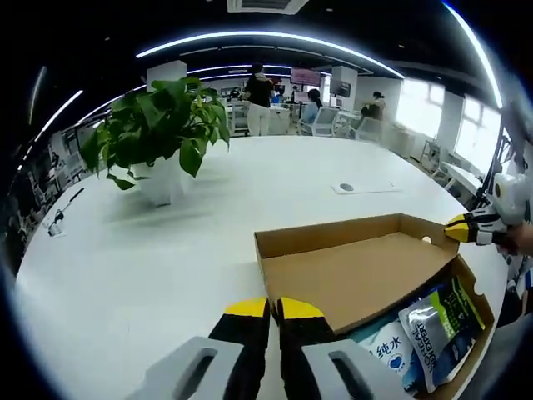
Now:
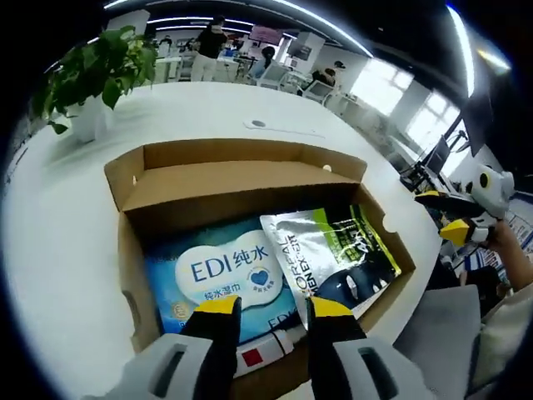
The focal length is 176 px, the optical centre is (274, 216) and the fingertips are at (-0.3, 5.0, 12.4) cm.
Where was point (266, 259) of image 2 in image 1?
[400, 346]
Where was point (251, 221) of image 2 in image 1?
[388, 315]
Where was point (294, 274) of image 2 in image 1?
[423, 355]
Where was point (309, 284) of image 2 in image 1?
[431, 360]
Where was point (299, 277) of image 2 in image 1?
[426, 357]
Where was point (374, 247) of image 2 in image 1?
[468, 311]
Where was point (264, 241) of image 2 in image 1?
[399, 331]
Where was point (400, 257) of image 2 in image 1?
[484, 315]
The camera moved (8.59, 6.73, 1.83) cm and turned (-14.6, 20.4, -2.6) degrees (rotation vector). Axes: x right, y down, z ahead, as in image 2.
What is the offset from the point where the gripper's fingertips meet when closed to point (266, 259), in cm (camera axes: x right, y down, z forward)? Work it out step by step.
Same point in image 1: (400, 346)
Lens distortion: too large to triangulate
Depth by eye ≈ 16.6 cm
Right of the camera = (x - centre x) · depth / focal length = (266 - 274) · 16.6 / 176 = -0.8 cm
Down from the camera = (y - centre y) · depth / focal length = (259 - 216) · 16.6 / 176 = 4.1 cm
From the fingertips = (right, down, depth) - fingertips = (-0.8, 4.1, 16.6) - (-0.3, 5.0, 12.4) = (-0.5, -0.9, 4.2) cm
Would the fingertips close on that exact spot? no
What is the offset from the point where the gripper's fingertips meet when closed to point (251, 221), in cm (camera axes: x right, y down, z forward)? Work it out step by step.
Same point in image 1: (388, 315)
Lens distortion: too large to triangulate
Depth by eye ≈ 18.3 cm
Right of the camera = (x - centre x) · depth / focal length = (251 - 274) · 18.3 / 176 = -2.4 cm
Down from the camera = (y - centre y) · depth / focal length = (221 - 216) · 18.3 / 176 = 0.5 cm
From the fingertips = (right, down, depth) - fingertips = (-2.4, 0.5, 18.3) - (-0.3, 5.0, 12.4) = (-2.1, -4.5, 5.9) cm
Would the fingertips close on that exact spot? no
